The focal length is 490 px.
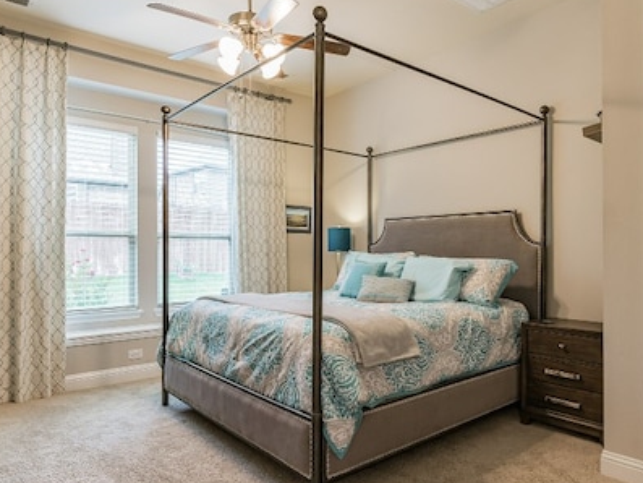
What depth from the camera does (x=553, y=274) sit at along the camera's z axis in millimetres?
3565

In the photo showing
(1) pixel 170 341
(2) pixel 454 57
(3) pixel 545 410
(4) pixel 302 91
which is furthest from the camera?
(4) pixel 302 91

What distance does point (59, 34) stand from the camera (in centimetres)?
434

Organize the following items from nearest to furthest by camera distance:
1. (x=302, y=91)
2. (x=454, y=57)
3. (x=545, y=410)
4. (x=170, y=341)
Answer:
(x=545, y=410), (x=170, y=341), (x=454, y=57), (x=302, y=91)

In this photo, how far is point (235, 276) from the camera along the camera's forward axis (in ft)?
16.8

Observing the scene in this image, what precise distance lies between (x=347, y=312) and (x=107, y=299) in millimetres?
2886

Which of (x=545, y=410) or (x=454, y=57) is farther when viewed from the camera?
(x=454, y=57)

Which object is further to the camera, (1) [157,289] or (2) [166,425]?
(1) [157,289]

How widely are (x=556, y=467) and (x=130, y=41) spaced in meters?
4.64

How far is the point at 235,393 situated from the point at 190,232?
2661 mm

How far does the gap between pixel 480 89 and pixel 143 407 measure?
3708 millimetres

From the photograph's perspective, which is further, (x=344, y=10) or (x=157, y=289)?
(x=157, y=289)

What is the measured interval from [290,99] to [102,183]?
2.11 m

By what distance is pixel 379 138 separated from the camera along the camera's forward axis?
5184 mm

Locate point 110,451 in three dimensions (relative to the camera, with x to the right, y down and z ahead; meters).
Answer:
(-1.20, 1.21, 2.98)

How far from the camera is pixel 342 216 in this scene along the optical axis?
18.5 ft

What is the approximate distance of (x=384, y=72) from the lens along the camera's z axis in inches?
200

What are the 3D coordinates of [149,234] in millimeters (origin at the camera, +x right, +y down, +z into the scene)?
(-1614, -65, 4938)

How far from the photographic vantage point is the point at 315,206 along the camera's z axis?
2.29 m

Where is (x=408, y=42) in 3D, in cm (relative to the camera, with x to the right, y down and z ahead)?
(78, -175, 432)

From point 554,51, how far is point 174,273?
396 cm

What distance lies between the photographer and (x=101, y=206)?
474cm

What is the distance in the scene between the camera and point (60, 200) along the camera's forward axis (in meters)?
4.25
